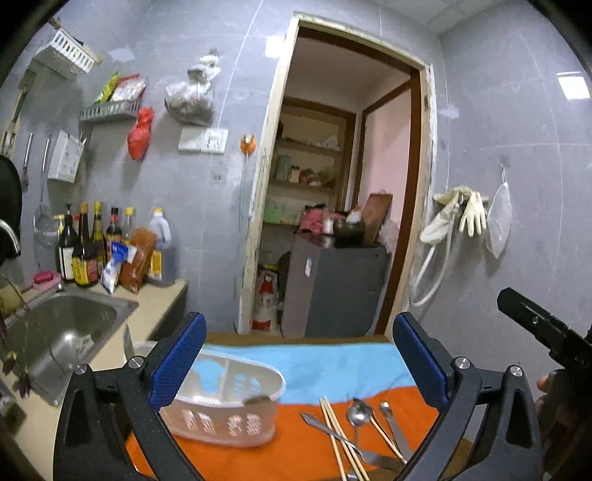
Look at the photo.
Find the depth of the spot at x=175, y=426. Roughly is fine.
19 centimetres
Find the distance between the spot at x=132, y=218 and the camera. Roughly is fine.
66 centimetres
Kindly provide the distance between the spot at x=332, y=131 and the spot at x=175, y=426. Roughly is fine.
239 centimetres
how far behind the spot at x=350, y=275, depth-wise, is the spot at x=332, y=131? Roughly is fine.
77 centimetres
